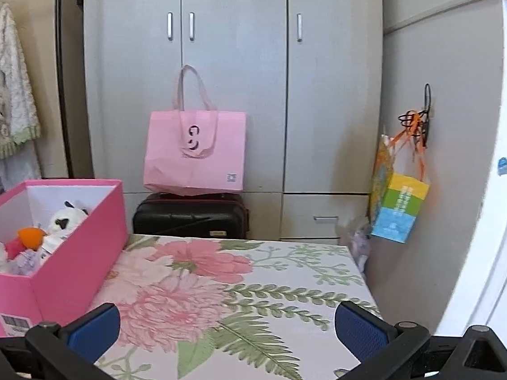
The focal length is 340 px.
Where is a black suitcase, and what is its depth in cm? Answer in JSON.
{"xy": [162, 214], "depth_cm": 101.5}
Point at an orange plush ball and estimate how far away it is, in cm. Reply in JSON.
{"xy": [30, 237], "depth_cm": 46.0}
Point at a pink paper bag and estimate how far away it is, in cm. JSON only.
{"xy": [194, 150], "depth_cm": 102.1}
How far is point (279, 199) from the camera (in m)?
1.221
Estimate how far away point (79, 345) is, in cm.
9.2
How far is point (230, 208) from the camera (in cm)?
103.4
